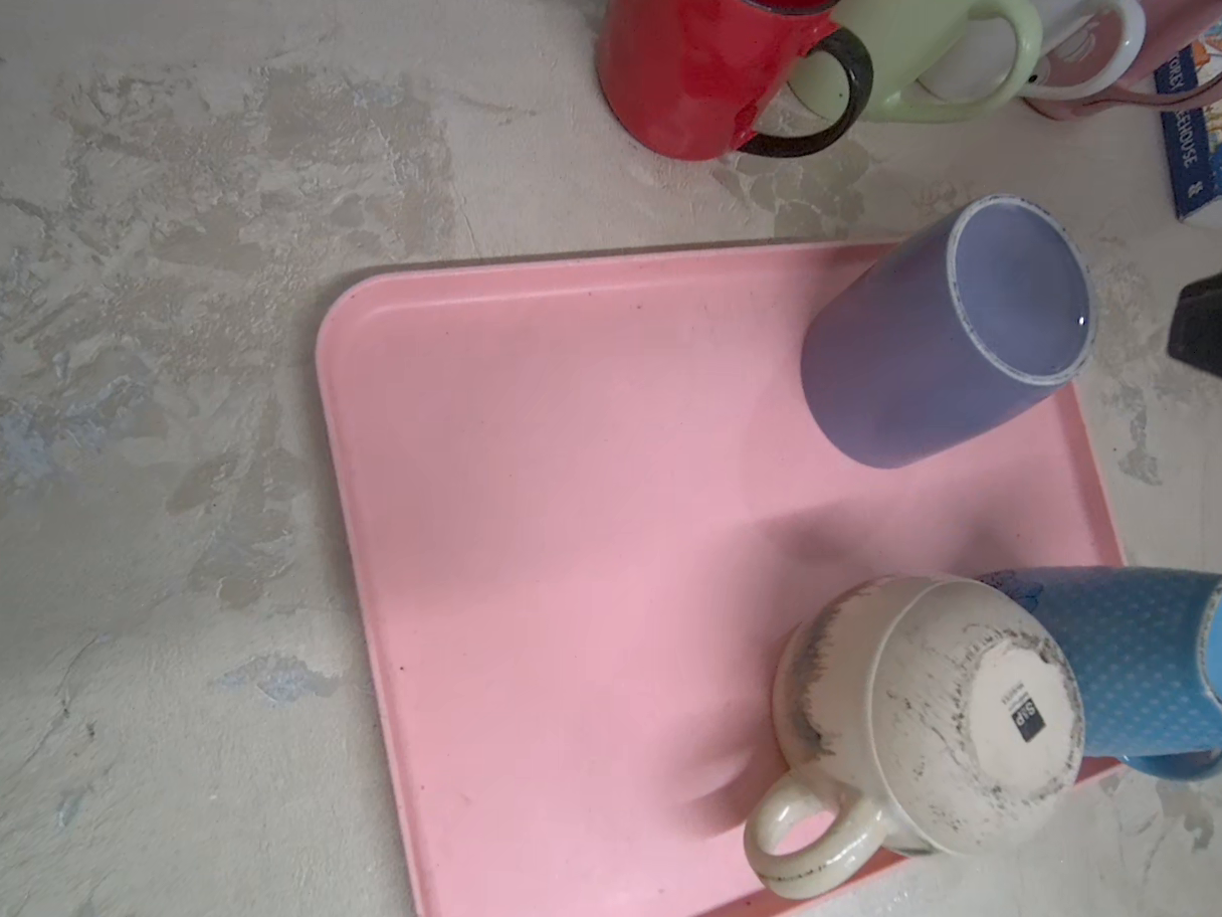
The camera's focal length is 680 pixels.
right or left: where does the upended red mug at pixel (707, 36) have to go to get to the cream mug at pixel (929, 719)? right
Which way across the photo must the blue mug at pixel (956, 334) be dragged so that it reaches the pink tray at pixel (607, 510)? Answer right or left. left
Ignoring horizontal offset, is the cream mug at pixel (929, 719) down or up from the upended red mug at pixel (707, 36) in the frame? down
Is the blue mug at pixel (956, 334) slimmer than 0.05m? No
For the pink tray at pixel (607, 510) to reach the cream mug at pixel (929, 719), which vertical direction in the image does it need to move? down
